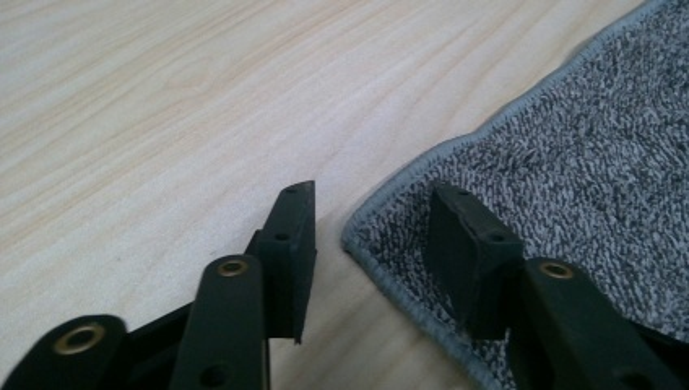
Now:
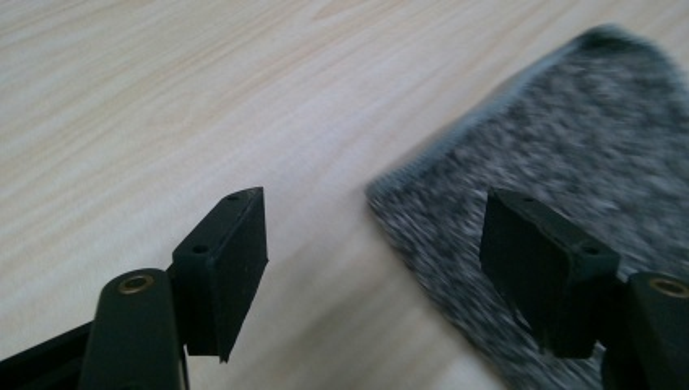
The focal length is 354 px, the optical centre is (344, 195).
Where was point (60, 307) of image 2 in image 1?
[73, 277]
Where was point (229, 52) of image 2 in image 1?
[248, 17]
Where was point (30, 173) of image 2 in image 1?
[39, 140]
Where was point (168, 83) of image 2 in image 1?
[185, 48]
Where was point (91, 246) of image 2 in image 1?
[106, 212]
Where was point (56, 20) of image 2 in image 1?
out of view
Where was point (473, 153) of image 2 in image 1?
moved
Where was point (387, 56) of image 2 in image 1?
[412, 16]
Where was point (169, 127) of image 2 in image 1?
[188, 90]
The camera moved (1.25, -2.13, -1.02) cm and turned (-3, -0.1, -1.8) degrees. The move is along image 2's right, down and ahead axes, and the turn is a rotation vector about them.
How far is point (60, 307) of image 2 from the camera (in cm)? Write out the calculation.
Same point in image 1: (73, 277)
Lens distortion: small
With the camera's turn undone = (73, 277) rotated by (3, 0.1, 1.8) degrees = (75, 249)
Parallax in y = 249 − 307 = -58 px
Pixels from centre = 249 − 195 = 54 px
Depth = (focal length × move down − pixels from centre × move ahead) / parallax = (354 × (-2.13) − 54 × (-1.02)) / (-58) = (-754.02 − (-55.08)) / (-58) = -698.94 / (-58) = 12.1 cm
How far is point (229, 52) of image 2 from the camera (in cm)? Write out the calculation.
Same point in image 1: (248, 17)
Lens distortion: small
With the camera's turn undone = (248, 17) rotated by (3, 0.1, 1.8) degrees = (252, -10)
Parallax in y = -10 − 52 = -62 px
Pixels from centre = -10 − 195 = -205 px
Depth = (focal length × move down − pixels from centre × move ahead) / parallax = (354 × (-2.13) − (-205) × (-1.02)) / (-62) = (-754.02 − 209.1) / (-62) = -963.12 / (-62) = 15.5 cm
